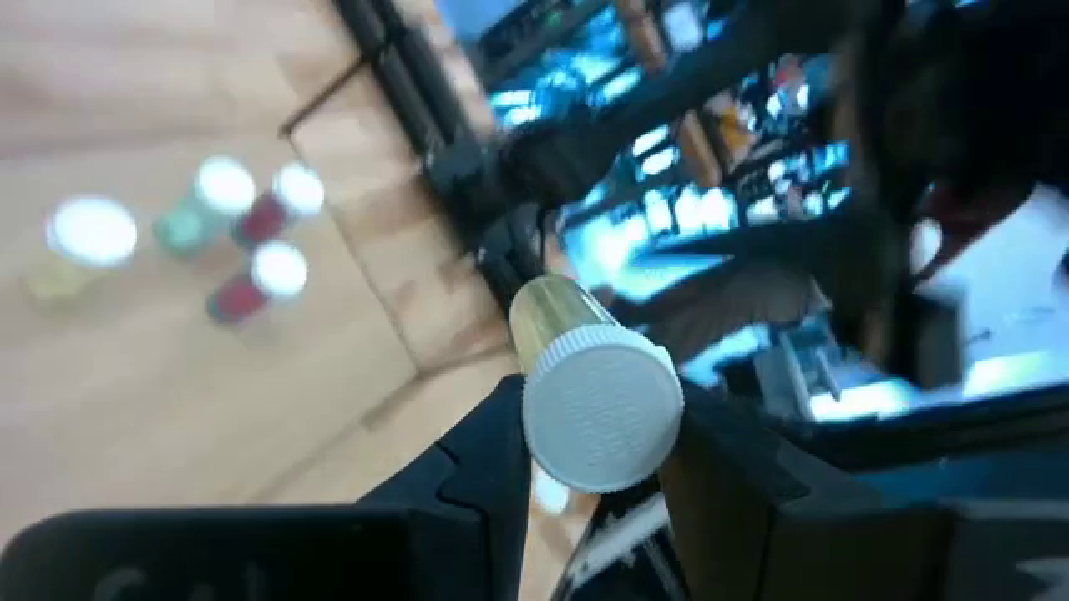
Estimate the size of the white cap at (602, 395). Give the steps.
Real span: about 2.7 cm
Endpoints: (602, 324), (602, 491)
Apparent span = 491 - 324 = 167 px
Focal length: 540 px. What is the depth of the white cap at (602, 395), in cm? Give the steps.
Depth = focal length * real span / apparent span = 540 * 2.7 / 167 = 8.7 cm
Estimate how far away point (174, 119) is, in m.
0.365
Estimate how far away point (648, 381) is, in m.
0.086
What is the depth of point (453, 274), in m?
0.542
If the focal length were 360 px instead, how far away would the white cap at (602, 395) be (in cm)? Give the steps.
Depth = focal length * real span / apparent span = 360 * 2.7 / 167 = 5.8 cm
